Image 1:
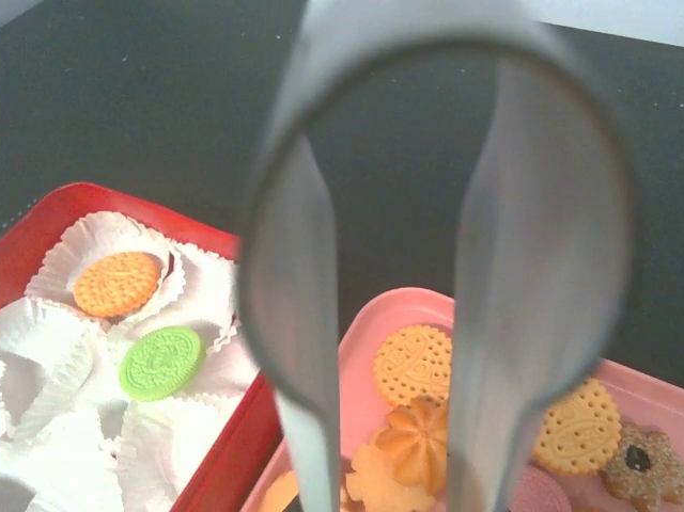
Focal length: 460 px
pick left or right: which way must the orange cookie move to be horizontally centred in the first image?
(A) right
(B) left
(A)
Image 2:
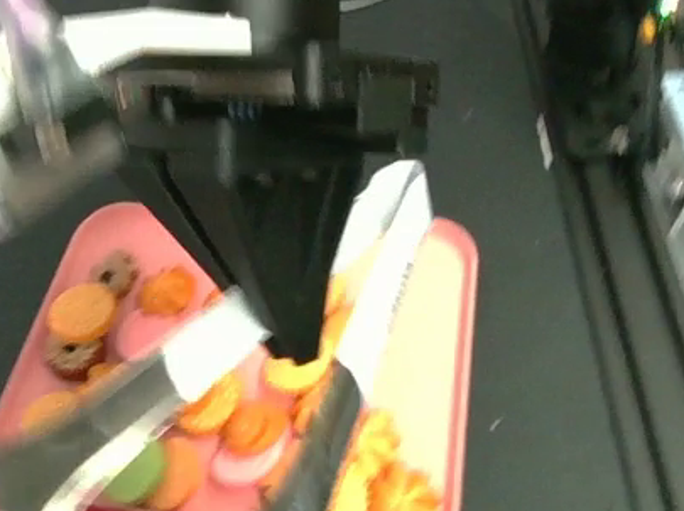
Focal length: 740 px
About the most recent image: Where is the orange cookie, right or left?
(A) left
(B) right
(A)
